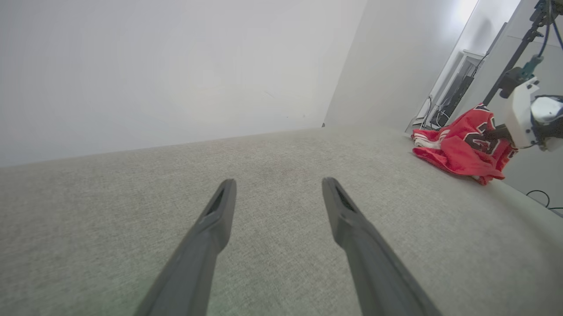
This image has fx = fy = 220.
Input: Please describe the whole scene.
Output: Two dark gripper fingers point out over a wide, mostly empty greyish surface with a pale wall behind it. On the right, a crumpled piece of red cloth with dark and white markings lies near the edge of the surface. Beside it are a white and black mechanical part, a dark pole and some cables.
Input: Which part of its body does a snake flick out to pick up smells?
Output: Its tongue
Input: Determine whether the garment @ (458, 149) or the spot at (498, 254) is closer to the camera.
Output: The spot at (498, 254)
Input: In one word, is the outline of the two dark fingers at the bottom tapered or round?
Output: Tapered
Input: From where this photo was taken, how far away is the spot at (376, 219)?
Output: 20.1 centimeters
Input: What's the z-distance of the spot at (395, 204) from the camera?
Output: 22.7 centimeters
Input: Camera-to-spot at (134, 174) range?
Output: 18.7 centimeters
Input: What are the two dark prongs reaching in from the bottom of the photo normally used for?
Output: Gripping and picking up objects
